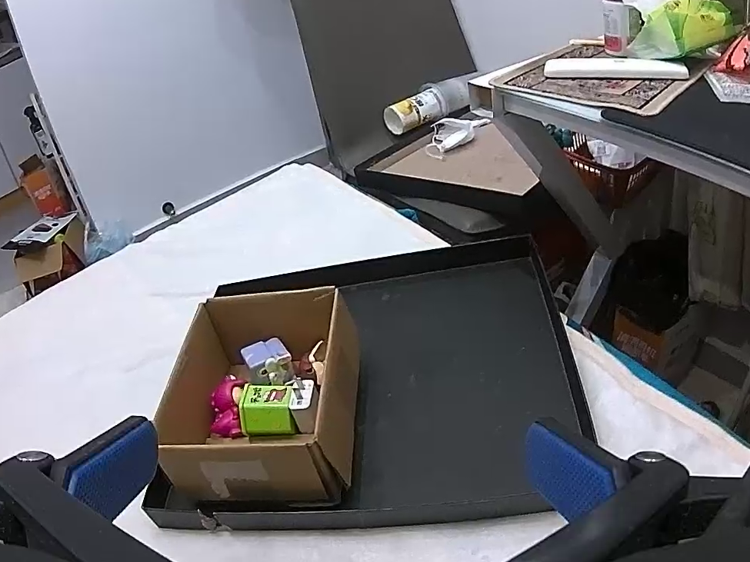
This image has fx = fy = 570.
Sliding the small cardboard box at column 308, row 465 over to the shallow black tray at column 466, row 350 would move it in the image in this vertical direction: up.
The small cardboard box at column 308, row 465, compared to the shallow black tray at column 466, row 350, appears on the left side in the image.
